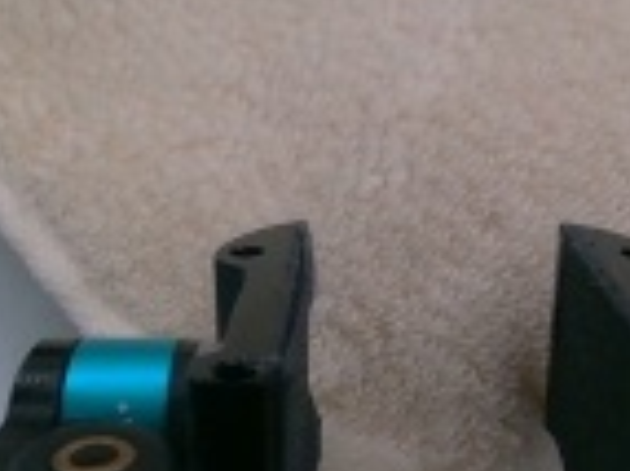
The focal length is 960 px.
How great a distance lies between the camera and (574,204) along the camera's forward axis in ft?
0.348

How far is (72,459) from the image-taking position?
0.227ft

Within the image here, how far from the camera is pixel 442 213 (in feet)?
0.345

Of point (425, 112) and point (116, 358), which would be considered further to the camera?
point (425, 112)

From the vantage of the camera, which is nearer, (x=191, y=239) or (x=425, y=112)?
(x=191, y=239)

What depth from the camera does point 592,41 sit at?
136mm

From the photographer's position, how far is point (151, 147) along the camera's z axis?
129mm

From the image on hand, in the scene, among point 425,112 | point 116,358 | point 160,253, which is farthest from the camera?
point 425,112

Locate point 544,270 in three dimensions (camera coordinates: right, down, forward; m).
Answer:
(0.024, 0.004, 0.101)

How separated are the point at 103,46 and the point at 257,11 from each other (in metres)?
0.023

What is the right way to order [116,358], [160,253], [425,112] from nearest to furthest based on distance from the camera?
[116,358], [160,253], [425,112]

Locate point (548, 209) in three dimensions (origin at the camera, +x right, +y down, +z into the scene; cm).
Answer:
(2.6, -0.3, 10.6)

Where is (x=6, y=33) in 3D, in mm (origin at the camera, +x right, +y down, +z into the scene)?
(-45, -30, 142)

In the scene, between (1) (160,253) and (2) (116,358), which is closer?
(2) (116,358)

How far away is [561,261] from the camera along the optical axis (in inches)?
3.63

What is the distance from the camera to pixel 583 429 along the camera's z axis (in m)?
0.087

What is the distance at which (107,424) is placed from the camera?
7.3cm

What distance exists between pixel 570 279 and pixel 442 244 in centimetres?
1.6

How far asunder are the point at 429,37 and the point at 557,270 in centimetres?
5.5

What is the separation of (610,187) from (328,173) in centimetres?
3.2

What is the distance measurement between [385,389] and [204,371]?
29mm

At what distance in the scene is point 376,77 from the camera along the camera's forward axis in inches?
5.31

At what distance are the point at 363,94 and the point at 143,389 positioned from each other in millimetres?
67
